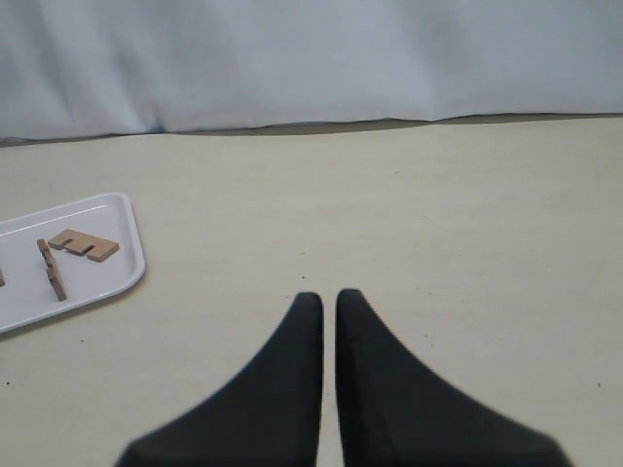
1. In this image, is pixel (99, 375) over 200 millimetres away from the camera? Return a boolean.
true
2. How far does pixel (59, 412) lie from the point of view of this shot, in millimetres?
331 millimetres
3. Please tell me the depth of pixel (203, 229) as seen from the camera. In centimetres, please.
50.5 centimetres
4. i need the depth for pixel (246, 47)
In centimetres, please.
63.9 centimetres
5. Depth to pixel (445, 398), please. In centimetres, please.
6.9 centimetres
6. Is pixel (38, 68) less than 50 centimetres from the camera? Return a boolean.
false
